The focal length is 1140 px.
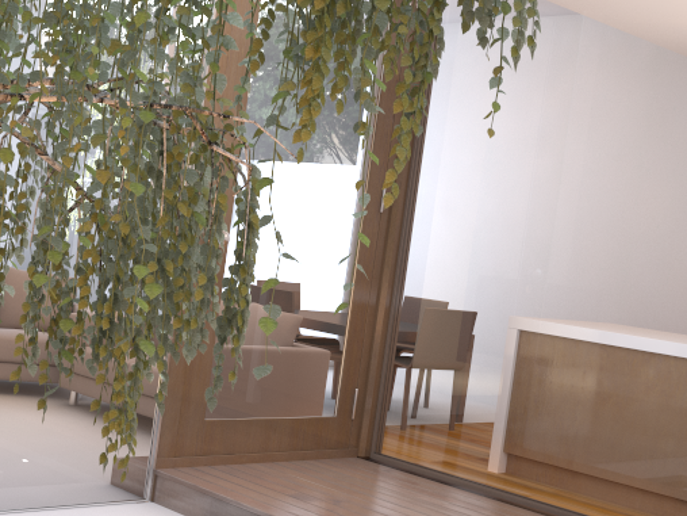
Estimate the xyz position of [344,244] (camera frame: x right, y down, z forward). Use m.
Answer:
(0.01, -0.06, 5.40)

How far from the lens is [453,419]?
5.16 metres

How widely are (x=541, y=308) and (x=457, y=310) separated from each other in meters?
0.51

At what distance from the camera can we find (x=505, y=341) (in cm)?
497

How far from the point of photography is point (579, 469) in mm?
4574

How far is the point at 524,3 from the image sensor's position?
188 centimetres

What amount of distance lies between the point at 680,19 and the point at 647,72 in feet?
0.81

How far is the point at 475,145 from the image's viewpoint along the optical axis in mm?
5234

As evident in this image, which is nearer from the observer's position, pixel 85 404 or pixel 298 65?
pixel 298 65

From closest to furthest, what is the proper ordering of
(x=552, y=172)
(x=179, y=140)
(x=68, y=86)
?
(x=68, y=86)
(x=179, y=140)
(x=552, y=172)

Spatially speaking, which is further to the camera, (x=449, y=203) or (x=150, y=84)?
(x=449, y=203)

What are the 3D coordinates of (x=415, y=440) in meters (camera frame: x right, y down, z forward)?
(0.36, 0.86, 5.34)

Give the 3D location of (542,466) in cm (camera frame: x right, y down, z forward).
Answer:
(85, 88, 473)

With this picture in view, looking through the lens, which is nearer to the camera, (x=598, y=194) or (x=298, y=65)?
(x=298, y=65)

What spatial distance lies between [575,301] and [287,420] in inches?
57.2

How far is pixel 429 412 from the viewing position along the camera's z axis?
5291 mm

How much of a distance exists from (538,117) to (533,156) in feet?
0.57

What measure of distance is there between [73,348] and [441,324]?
9.73 ft

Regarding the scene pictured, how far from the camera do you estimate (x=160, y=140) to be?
7.22ft

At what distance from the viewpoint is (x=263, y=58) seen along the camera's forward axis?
74.3 inches

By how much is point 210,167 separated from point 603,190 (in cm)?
274

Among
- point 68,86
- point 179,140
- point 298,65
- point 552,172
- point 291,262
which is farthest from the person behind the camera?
point 291,262

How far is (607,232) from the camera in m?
4.58
